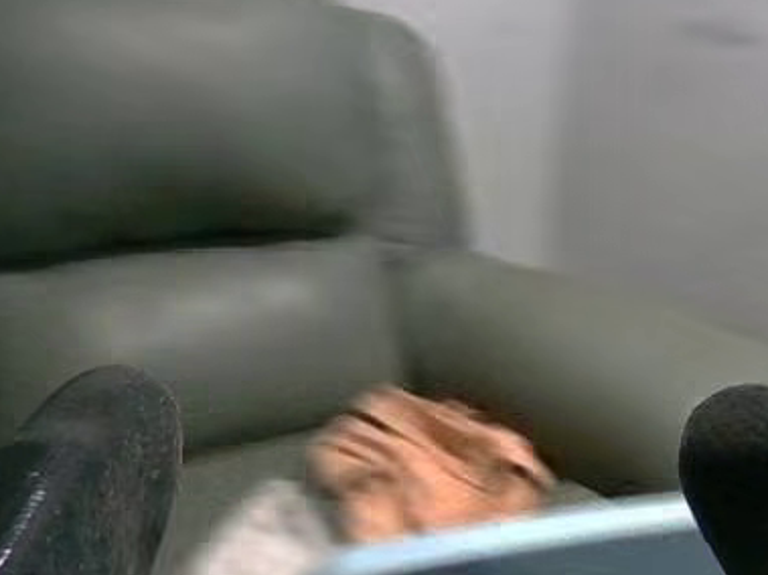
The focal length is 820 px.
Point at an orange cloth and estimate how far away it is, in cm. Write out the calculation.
Position in the image: (414, 464)
Opposite edges: (316, 475), (523, 439)
Size in the image = sqrt((523 - 316)**2 + (475 - 439)**2) = 210 px
Actual size ~ 21.9 cm
Depth = focal length * actual size / size in the image = 820 * 21.9 / 210 = 85.5 cm
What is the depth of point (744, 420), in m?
0.091
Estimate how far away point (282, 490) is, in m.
0.846
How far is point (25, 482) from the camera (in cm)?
6.9
